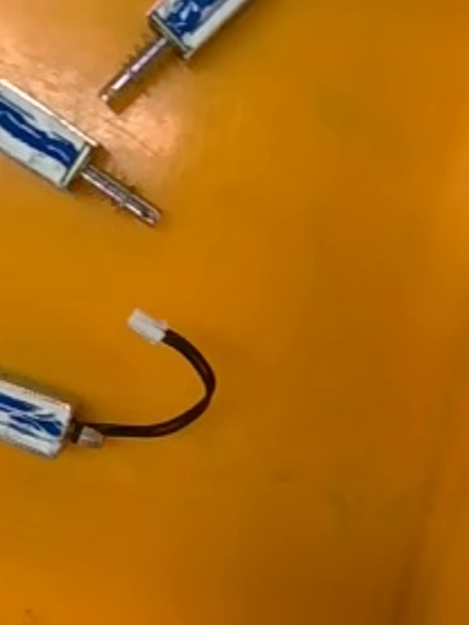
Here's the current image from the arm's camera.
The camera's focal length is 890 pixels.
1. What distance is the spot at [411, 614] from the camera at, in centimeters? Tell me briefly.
Along the camera's viewing axis, the spot at [411, 614] is 26cm out.
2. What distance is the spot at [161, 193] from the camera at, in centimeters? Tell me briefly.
Along the camera's viewing axis, the spot at [161, 193] is 25cm out.
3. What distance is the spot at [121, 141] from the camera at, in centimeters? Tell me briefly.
Along the camera's viewing axis, the spot at [121, 141] is 24cm out.
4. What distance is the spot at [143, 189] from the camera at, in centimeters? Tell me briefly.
Along the camera's viewing axis, the spot at [143, 189] is 25cm out.
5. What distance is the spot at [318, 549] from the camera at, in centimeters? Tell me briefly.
Along the camera's viewing axis, the spot at [318, 549] is 26cm out.
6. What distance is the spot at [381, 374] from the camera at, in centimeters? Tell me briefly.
Along the camera's viewing axis, the spot at [381, 374] is 25cm out.
